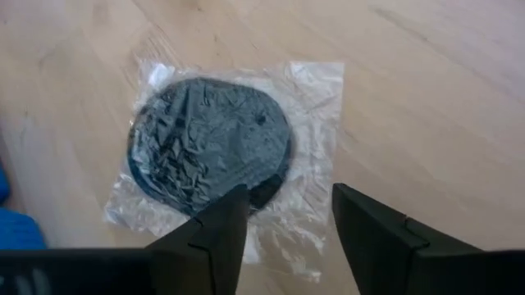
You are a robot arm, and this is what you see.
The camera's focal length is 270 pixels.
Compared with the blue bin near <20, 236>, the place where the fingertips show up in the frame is higher.
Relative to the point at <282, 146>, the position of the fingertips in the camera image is lower.
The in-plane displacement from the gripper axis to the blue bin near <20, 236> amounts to 0.142 metres left and 0.039 metres down.
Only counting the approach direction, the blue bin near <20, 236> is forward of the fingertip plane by 0.021 metres.
